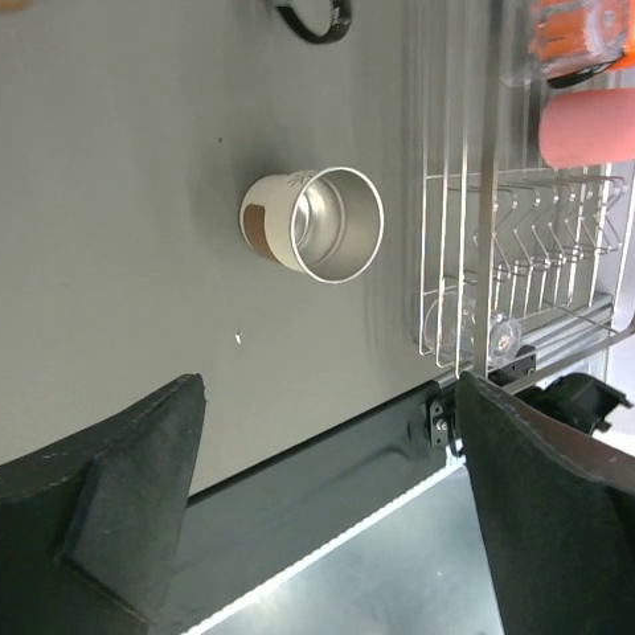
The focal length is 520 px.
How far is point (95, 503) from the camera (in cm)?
8.2
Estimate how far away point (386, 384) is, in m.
0.529
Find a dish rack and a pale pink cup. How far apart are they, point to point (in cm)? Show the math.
Dish rack: at (520, 234), depth ≈ 60.6 cm
Pale pink cup: at (617, 125), depth ≈ 48.2 cm
Offset across the image ≈ 9.5 cm
Depth offset = 60.6 - 48.2 = 12.4 cm
Straight-line distance = √(offset across the image² + depth offset²) = √(9.5² + 12.4²) = 15.6 cm
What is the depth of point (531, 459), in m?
0.091
